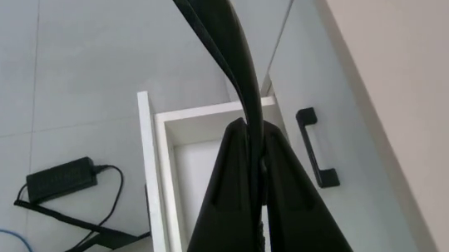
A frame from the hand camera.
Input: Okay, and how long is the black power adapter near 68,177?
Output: 0.223 metres
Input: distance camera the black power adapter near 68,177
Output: 0.905 metres
